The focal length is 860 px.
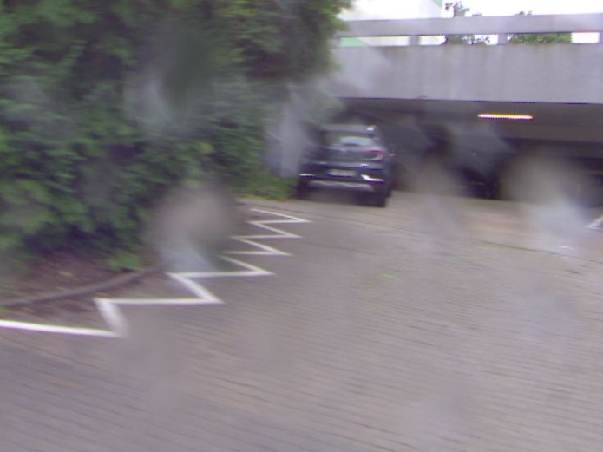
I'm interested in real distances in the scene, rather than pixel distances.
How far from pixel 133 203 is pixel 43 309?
2031mm

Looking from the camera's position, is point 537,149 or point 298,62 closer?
point 298,62

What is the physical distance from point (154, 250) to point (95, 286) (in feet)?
5.64

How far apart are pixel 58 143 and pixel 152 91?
1648mm

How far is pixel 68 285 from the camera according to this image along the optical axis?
7.15 m

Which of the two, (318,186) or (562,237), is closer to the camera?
(562,237)

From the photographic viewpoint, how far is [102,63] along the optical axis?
8.15 metres

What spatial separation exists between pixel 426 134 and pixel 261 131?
22.3 m

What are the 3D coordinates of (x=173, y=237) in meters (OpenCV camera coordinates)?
(-1.42, 0.13, 9.44)

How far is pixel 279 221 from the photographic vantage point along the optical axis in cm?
1248

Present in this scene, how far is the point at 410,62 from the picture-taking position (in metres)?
21.8

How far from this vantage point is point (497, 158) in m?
42.4

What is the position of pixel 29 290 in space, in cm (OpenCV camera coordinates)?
(-215, 51, 661)

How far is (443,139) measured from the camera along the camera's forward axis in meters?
34.5

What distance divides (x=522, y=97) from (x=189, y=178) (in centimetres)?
1396

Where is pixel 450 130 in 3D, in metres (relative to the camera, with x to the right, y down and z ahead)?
(5.05, -3.24, 31.70)

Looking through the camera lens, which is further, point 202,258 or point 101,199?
point 202,258

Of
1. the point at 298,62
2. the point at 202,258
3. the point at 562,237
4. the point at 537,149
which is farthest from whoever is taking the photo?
the point at 537,149

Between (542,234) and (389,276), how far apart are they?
7.94 m

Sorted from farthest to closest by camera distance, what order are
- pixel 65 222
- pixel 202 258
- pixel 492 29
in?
pixel 492 29 > pixel 202 258 > pixel 65 222

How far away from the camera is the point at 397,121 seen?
29.7 metres

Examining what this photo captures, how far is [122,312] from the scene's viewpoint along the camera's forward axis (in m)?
6.66

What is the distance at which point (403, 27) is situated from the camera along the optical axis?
21965mm
